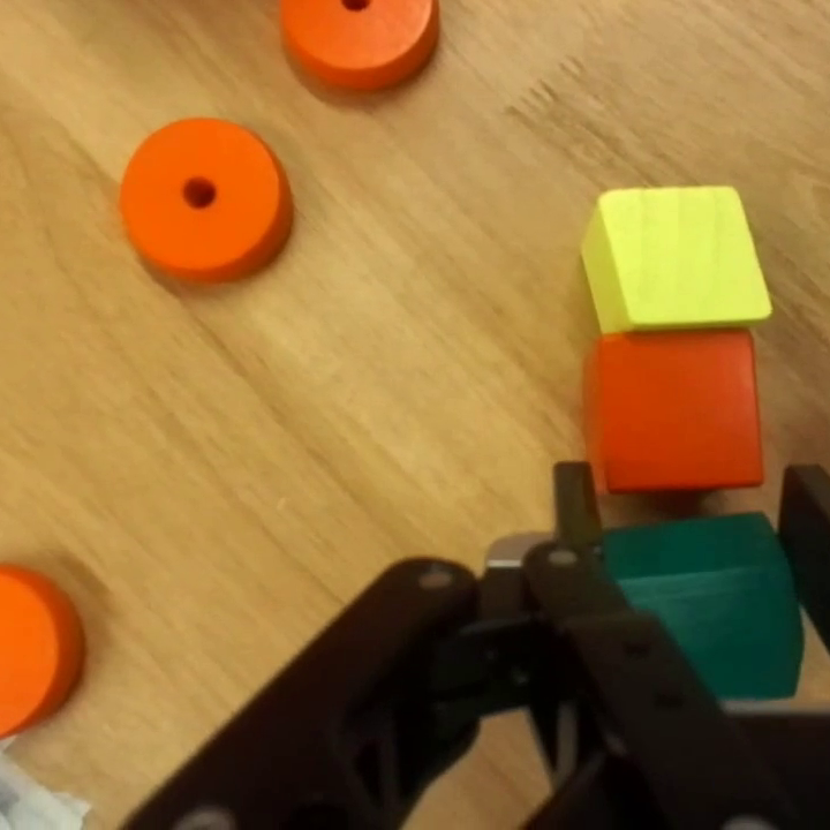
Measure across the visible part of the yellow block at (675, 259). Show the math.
True size ≈ 2.9 cm
Edges: (672, 187), (678, 329)
Apparent size = √((678 − 672)² + (329 − 187)²) = 142 px
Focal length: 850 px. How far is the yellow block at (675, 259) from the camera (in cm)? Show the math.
Distance = focal length × true size ÷ apparent size = 850 × 2.9 ÷ 142 = 17.4 cm
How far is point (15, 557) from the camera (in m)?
0.189
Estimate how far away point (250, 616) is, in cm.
19.1
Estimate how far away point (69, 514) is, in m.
0.191
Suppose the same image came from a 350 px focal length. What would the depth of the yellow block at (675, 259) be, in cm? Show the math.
Distance = focal length × true size ÷ apparent size = 350 × 2.9 ÷ 142 = 7.1 cm
